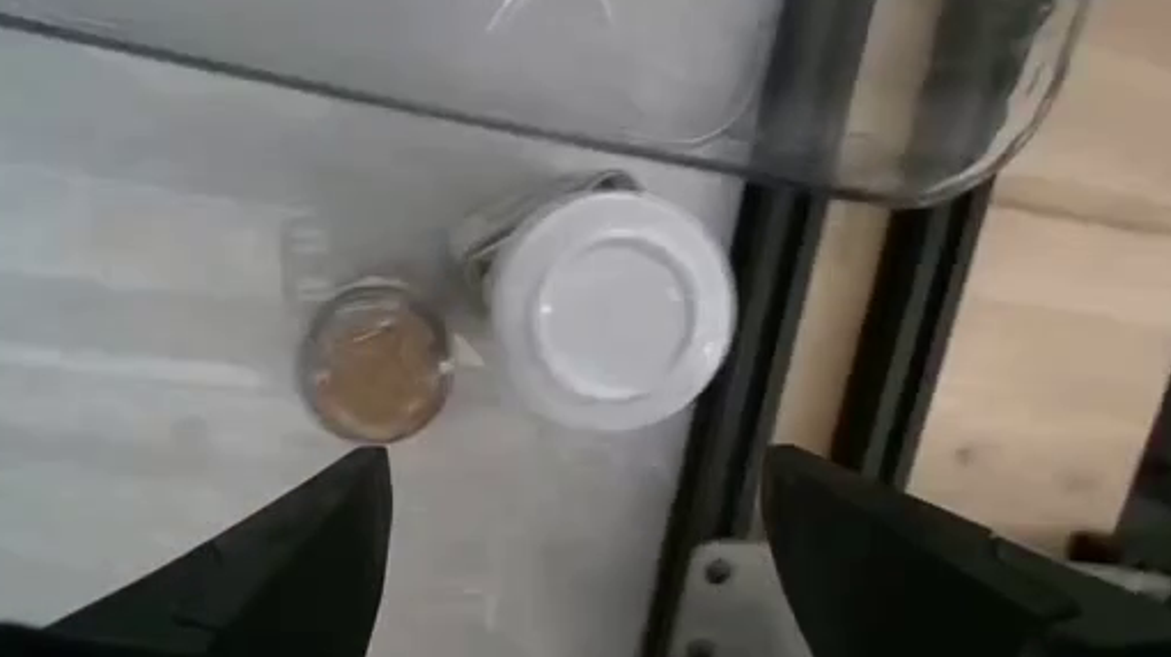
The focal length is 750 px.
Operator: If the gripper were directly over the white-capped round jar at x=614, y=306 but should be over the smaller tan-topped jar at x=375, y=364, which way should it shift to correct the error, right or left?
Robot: left
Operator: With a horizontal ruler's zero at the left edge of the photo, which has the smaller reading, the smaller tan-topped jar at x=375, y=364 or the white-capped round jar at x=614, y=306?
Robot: the smaller tan-topped jar
